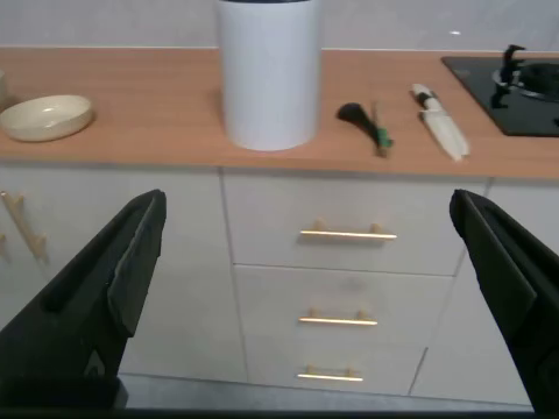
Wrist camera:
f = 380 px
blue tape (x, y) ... blue tape not visible
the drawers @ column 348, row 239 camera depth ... 549 millimeters
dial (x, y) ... not visible
